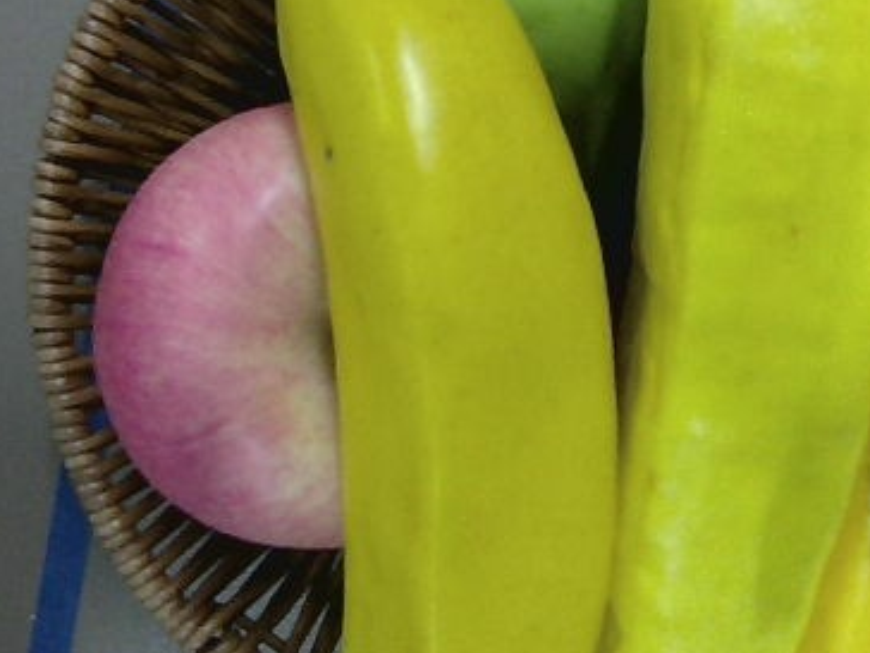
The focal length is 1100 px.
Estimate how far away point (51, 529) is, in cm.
26.5
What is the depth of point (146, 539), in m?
0.226
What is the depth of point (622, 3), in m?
0.194
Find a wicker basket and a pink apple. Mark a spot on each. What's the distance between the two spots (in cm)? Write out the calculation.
Wicker basket: pixel (170, 53), depth ≈ 24.1 cm
Pink apple: pixel (213, 348), depth ≈ 18.1 cm
Difference in the image plane ≈ 5.9 cm
Depth difference = 24.1 − 18.1 = 6.0 cm
Total distance = √(difference in the image plane² + depth difference²) = √(5.9² + 6.0²) = 8.4 cm
